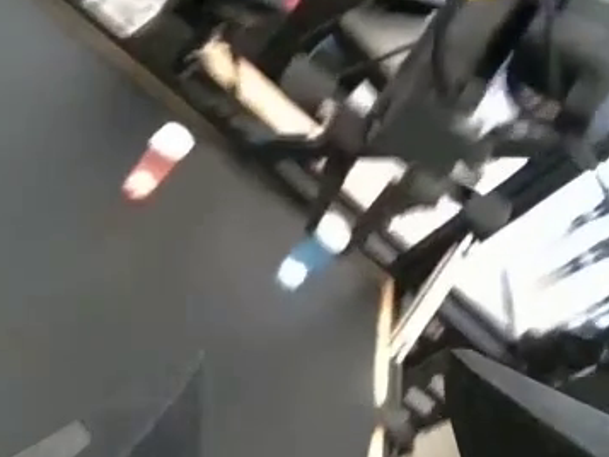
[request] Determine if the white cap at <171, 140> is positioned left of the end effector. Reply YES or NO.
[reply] YES
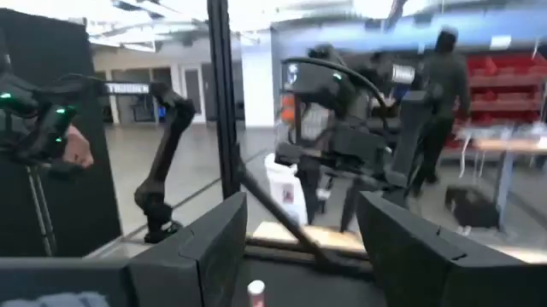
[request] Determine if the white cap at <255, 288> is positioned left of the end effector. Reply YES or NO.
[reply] YES
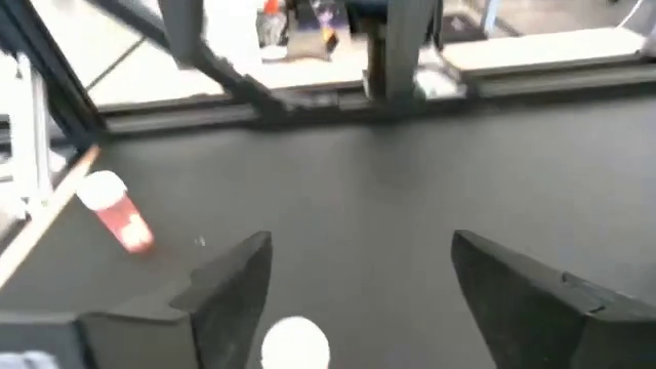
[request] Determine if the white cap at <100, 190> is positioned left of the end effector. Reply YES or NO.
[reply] YES
